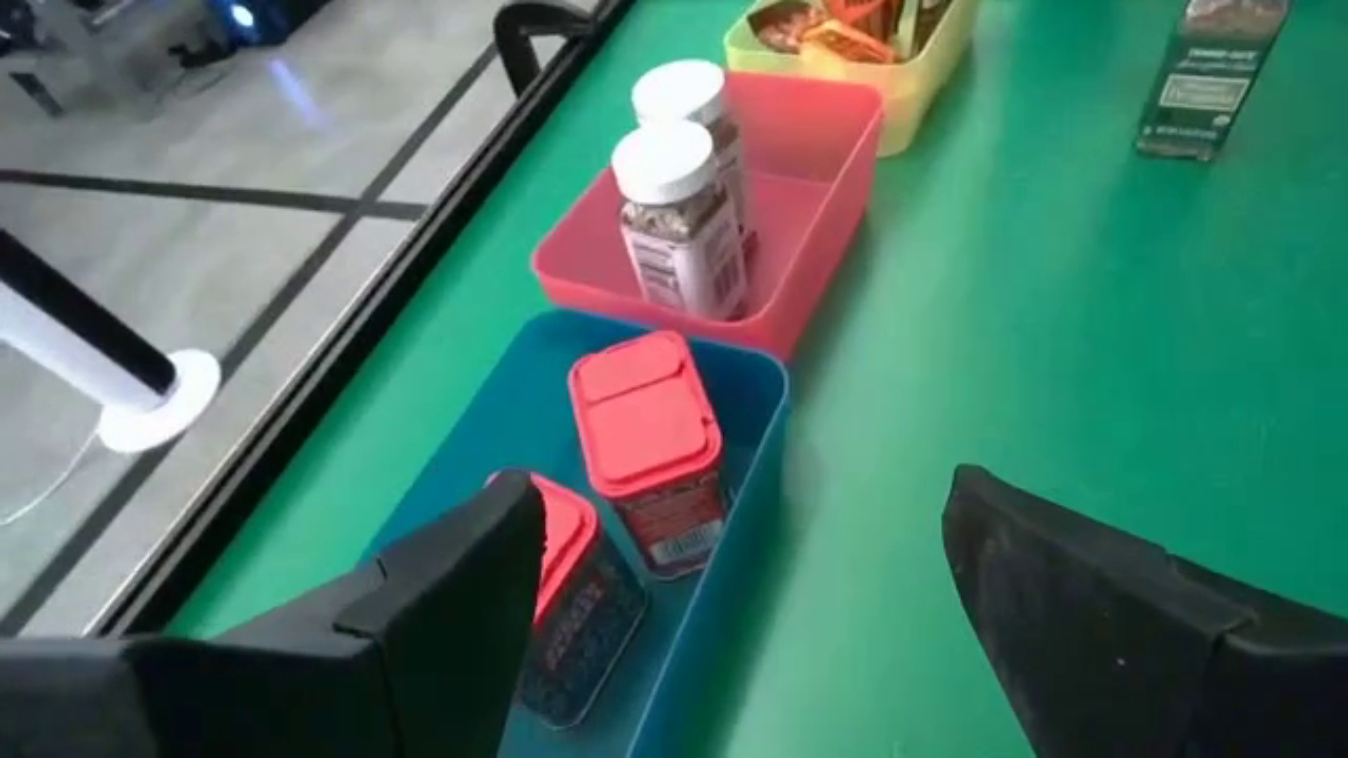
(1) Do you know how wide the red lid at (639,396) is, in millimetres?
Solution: My estimate is 49 millimetres.
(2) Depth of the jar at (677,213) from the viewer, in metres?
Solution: Depth: 0.31 metres.
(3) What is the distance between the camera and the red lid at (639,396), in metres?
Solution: 0.26 metres, roughly.
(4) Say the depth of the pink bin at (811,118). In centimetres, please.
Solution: I'd estimate 43 centimetres.
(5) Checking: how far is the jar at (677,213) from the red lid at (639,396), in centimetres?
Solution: They're about 10 centimetres apart.
